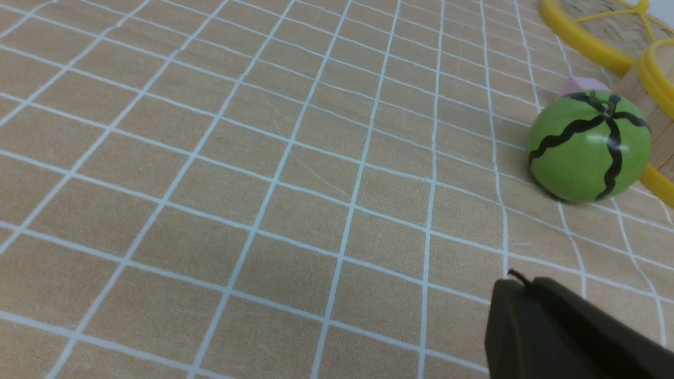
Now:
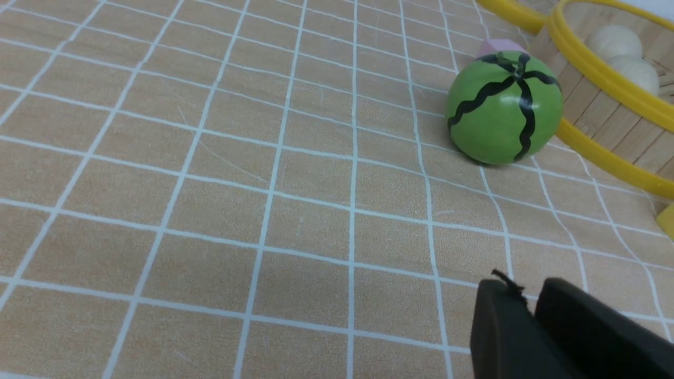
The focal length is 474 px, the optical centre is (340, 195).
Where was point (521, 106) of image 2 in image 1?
[609, 146]
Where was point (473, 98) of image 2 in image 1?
[558, 133]
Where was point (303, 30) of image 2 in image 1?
[389, 55]
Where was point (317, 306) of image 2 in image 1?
[391, 320]
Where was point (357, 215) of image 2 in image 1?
[432, 236]
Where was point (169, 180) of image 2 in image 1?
[263, 185]
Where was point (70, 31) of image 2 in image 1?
[182, 41]
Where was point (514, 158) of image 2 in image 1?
[595, 197]
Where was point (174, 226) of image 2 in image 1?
[265, 227]
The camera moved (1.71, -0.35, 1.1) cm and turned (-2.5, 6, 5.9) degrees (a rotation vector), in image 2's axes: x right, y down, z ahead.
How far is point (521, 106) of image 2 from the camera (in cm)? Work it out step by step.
Same point in image 1: (609, 146)
Lens distortion: small
Corrected for the turn = (609, 146) rotated by (2.5, -6, -5.9) degrees = (541, 104)
Parallax in x = 541 - 521 = 20 px
Pixels from centre = 541 - 340 = 201 px
Depth = (focal length · move right - pixels from centre · move ahead) / parallax = (474 · 1.71 - 201 · 1.1) / 20 = (810.54 - 221.1) / 20 = 589.44 / 20 = 29.5 cm
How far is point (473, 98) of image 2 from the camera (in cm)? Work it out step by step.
Same point in image 1: (558, 133)
Lens distortion: small
Corrected for the turn = (558, 133) rotated by (2.5, -6, -5.9) degrees = (494, 96)
Parallax in x = 494 - 473 = 21 px
Pixels from centre = 494 - 340 = 154 px
Depth = (focal length · move right - pixels from centre · move ahead) / parallax = (474 · 1.71 - 154 · 1.1) / 21 = (810.54 - 169.4) / 21 = 641.14 / 21 = 30.5 cm
